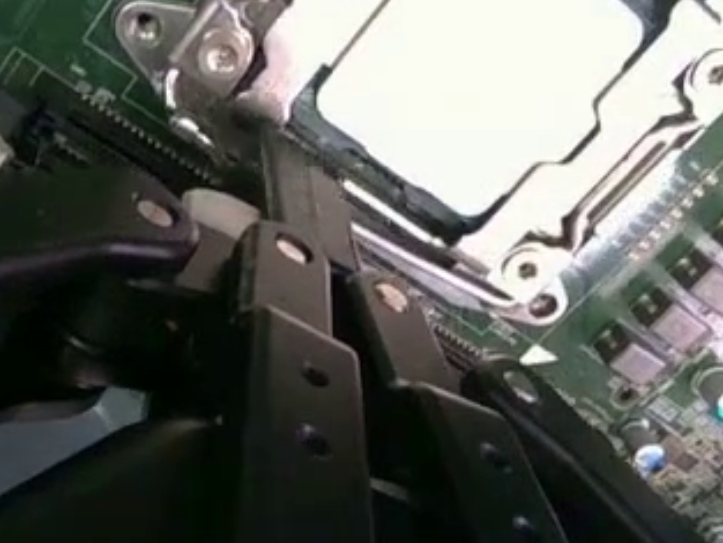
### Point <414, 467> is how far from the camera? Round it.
Roughly 10 centimetres

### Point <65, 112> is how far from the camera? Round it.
Roughly 15 centimetres

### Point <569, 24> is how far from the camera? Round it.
Roughly 15 centimetres

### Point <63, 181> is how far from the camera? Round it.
Roughly 10 centimetres

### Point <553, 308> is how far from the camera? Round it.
Roughly 19 centimetres

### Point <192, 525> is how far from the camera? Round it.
Roughly 8 centimetres

